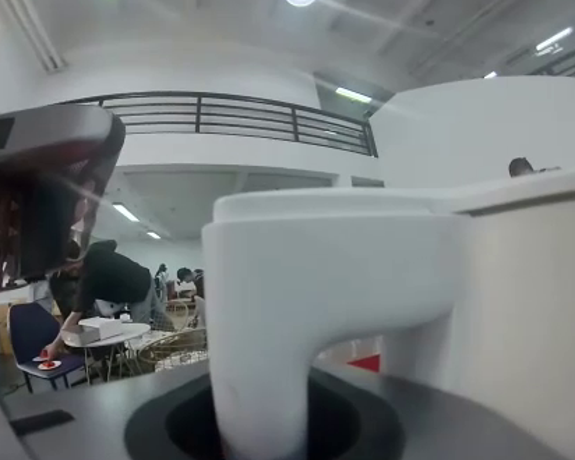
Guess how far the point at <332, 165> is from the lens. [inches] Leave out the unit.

120.7

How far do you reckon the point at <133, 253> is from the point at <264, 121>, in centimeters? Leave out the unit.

437.7

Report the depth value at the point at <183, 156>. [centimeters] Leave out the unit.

240.3

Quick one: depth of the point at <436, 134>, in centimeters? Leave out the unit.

232.2

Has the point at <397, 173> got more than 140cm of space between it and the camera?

Yes.

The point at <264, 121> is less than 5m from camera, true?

Yes.

